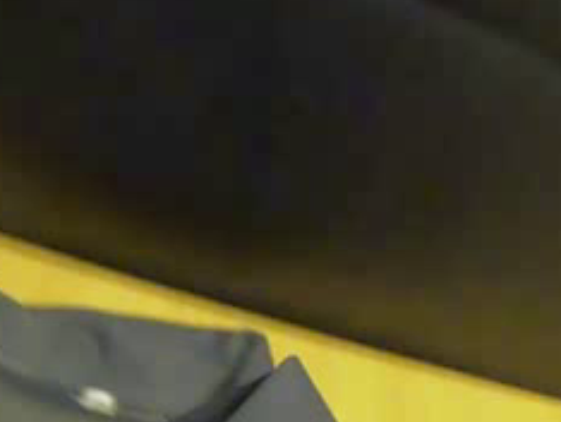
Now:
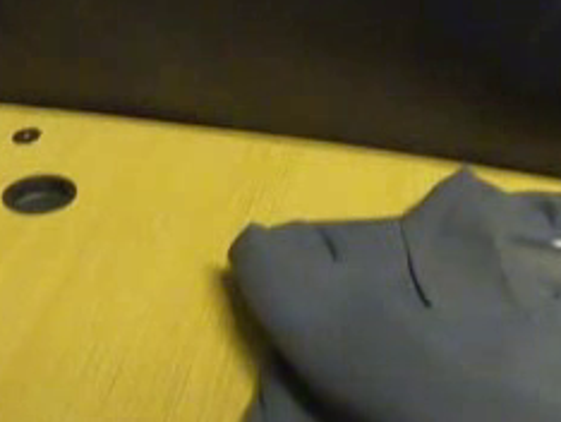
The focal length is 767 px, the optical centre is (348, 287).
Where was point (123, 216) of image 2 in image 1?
out of view
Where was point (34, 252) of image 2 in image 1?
out of view
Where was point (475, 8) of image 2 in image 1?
out of view
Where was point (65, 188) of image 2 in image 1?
out of view
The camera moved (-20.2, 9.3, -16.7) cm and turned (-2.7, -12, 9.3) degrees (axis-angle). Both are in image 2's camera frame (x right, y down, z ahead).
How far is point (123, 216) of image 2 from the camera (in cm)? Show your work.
Same point in image 1: out of view, so can't triangulate
Estimated depth: about 51.1 cm
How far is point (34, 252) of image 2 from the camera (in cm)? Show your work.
Same point in image 1: out of view, so can't triangulate
Estimated depth: about 46.9 cm
